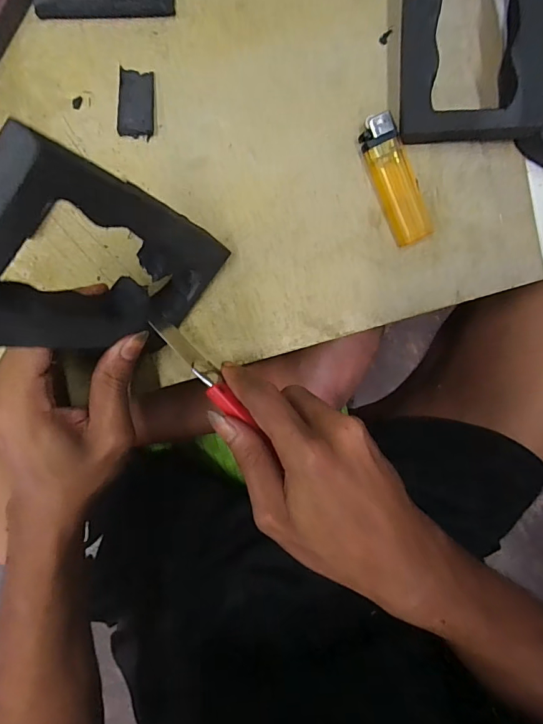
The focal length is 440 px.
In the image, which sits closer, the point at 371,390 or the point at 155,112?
the point at 155,112

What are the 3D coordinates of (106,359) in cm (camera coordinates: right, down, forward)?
(-9.3, -0.1, 24.6)

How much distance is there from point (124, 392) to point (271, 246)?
13.1 cm

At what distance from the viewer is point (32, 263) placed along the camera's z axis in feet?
0.938

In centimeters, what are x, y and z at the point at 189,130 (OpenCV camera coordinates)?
(-5.2, -14.8, 27.8)

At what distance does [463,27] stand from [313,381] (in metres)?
0.301

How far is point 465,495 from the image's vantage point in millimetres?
399

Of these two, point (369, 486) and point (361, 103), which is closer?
point (369, 486)

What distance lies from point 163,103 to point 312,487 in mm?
248

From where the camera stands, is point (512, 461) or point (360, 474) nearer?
point (360, 474)

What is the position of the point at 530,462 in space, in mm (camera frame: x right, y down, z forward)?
(226, 88, 381)

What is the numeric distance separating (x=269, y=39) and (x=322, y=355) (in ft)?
0.889

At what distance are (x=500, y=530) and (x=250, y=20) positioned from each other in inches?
17.66

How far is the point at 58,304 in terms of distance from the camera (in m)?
0.194

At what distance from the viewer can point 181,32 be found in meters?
0.272

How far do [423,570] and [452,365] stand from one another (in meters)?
0.250

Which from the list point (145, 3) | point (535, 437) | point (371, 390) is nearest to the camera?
point (145, 3)

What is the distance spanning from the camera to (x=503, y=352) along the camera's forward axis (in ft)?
1.294

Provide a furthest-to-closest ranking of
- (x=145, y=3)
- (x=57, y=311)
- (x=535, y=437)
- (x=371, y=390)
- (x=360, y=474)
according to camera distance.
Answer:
(x=371, y=390), (x=535, y=437), (x=145, y=3), (x=360, y=474), (x=57, y=311)

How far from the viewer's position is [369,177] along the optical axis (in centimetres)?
28.5

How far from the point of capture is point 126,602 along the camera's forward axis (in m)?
0.407

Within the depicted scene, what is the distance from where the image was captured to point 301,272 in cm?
29.2

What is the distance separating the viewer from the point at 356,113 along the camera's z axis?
280mm
